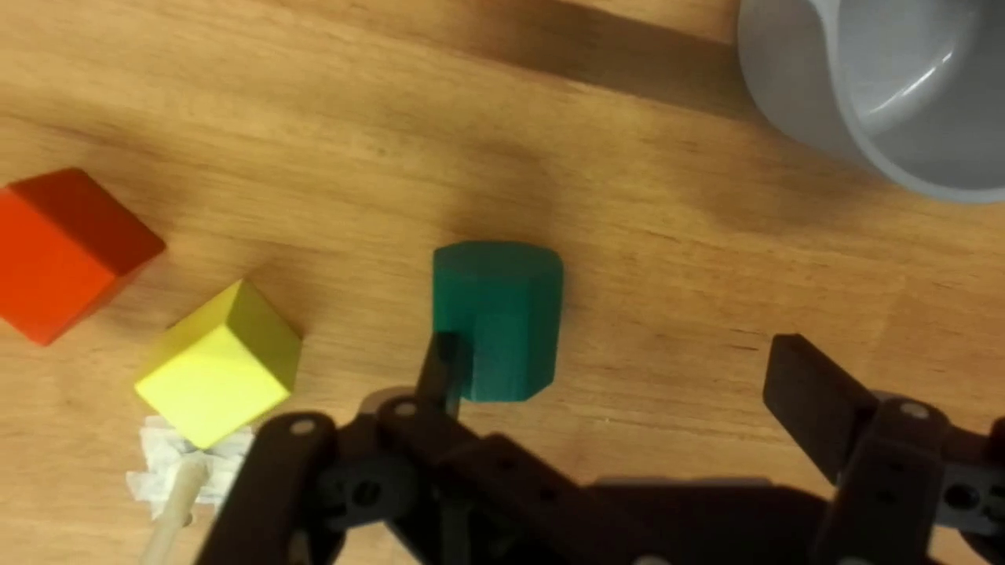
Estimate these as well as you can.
In this image, is the green block at (506, 306) narrower than 0.6 inches?
A. Yes B. No
B.
farther from camera: the grey measuring cup at (792, 87) or the yellow block at (217, 364)?
A. the grey measuring cup B. the yellow block
B.
